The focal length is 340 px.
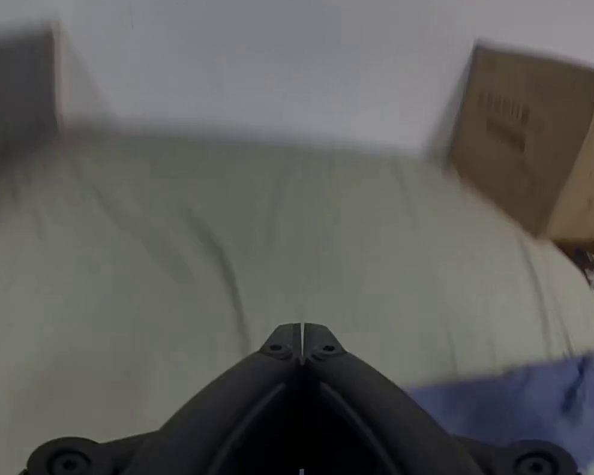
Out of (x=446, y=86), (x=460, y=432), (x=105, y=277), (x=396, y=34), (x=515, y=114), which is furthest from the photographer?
(x=446, y=86)

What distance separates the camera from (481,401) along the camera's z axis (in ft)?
1.25

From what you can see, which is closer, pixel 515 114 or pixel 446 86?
pixel 515 114

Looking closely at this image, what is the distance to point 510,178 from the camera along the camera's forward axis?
911 millimetres

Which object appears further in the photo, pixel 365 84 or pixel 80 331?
pixel 365 84

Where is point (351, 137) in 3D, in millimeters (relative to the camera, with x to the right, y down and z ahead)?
(199, -363, 1192)

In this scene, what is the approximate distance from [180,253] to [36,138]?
713 millimetres

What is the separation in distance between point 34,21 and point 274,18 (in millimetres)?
779

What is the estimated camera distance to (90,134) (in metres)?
0.87

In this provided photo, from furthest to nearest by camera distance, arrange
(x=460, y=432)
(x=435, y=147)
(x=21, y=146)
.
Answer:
(x=435, y=147), (x=21, y=146), (x=460, y=432)

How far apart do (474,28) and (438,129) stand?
1.380ft

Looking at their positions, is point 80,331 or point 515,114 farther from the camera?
point 515,114

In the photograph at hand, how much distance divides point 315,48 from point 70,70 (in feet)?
2.92

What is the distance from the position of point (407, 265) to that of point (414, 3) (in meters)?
0.91

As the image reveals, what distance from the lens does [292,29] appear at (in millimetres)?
956

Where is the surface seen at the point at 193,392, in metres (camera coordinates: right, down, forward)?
(-0.113, 0.176, 0.350)

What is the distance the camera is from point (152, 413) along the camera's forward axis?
318 millimetres

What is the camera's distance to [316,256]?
1.923 feet

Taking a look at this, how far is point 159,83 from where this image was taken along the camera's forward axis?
1.02m

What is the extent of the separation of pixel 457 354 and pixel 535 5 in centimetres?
134.7

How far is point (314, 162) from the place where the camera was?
36.68 inches

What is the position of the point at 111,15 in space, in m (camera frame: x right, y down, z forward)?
(-0.636, -0.714, 0.861)

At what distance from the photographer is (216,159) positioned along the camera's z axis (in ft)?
2.77
